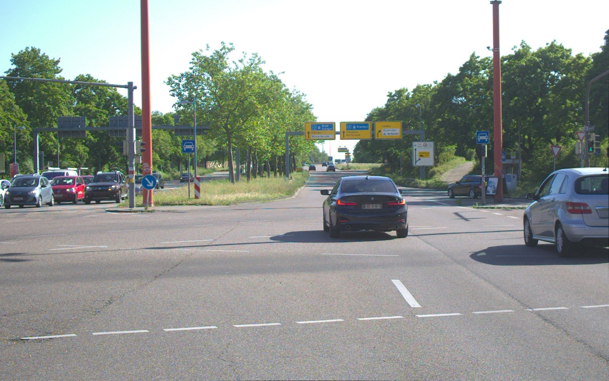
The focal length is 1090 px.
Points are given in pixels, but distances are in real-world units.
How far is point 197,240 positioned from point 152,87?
24.6m

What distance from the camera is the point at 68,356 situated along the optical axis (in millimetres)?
9310

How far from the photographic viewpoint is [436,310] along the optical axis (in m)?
12.3

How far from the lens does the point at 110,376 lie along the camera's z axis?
8.45 m

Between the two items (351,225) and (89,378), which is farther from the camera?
(351,225)

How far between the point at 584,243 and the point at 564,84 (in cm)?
5533

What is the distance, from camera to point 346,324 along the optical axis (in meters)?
11.4

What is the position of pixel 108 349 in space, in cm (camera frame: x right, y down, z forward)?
(-173, 144, 969)

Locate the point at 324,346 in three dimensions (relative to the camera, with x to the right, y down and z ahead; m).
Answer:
(0.20, 1.44, 9.86)

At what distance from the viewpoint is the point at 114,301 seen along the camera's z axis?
1316cm

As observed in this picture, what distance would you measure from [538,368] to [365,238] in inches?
636

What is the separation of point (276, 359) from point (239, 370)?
483mm

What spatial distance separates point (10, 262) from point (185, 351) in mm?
9694

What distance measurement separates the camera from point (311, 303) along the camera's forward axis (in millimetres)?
12937

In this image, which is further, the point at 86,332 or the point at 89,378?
the point at 86,332

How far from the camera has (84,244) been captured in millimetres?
22853

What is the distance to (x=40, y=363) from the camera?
8934 millimetres

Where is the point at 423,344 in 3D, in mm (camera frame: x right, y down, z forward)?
(1108, 1438, 9976)

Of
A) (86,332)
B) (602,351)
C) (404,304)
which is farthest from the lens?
(404,304)

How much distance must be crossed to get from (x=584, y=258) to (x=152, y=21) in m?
32.2

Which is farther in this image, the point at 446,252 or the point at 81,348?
the point at 446,252

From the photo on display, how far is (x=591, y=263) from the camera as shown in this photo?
18563 mm

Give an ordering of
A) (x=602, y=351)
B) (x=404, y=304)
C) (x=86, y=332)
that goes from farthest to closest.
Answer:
(x=404, y=304) → (x=86, y=332) → (x=602, y=351)
